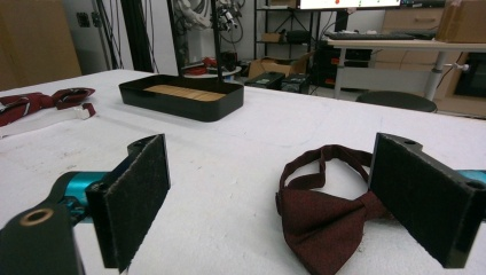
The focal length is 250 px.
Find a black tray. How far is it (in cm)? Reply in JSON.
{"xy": [203, 111], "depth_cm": 33.7}
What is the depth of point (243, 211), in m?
0.189
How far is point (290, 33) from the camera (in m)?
2.858
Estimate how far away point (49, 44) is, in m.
1.698
